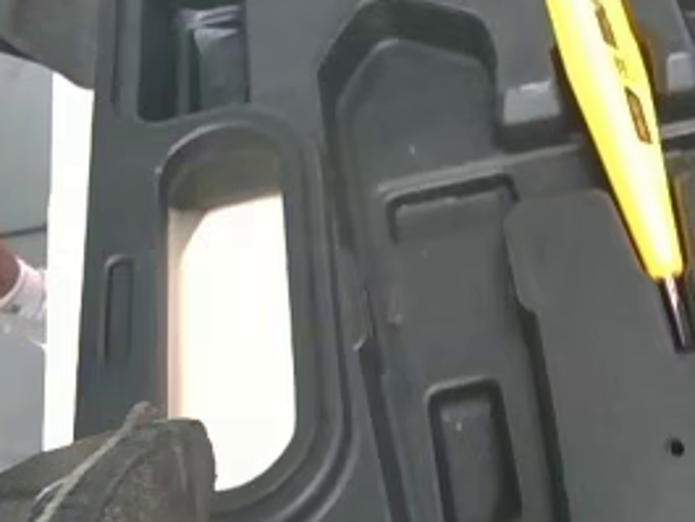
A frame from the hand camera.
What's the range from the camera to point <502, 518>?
Point <502, 518> lies at roughly 17.6 cm from the camera.
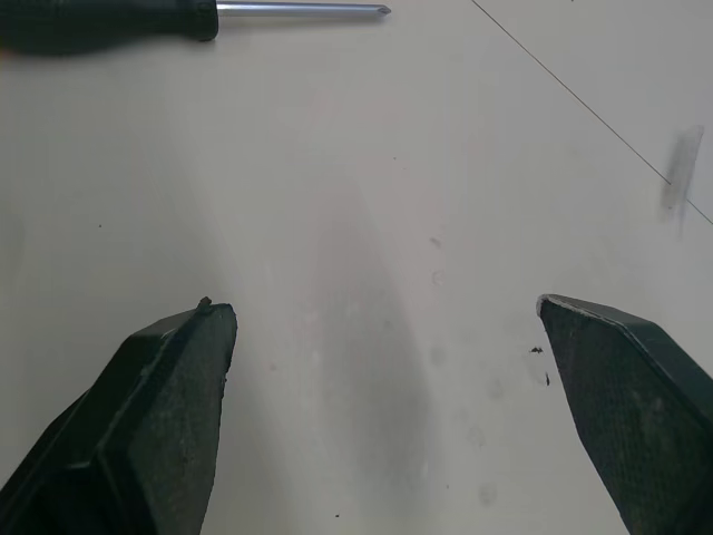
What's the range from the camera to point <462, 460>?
Point <462, 460> lies at roughly 13.6 cm from the camera.
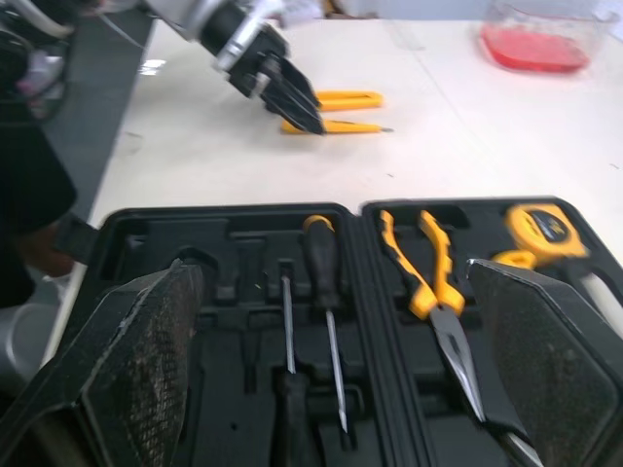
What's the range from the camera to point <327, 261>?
Point <327, 261> lies at roughly 26.7 cm from the camera.
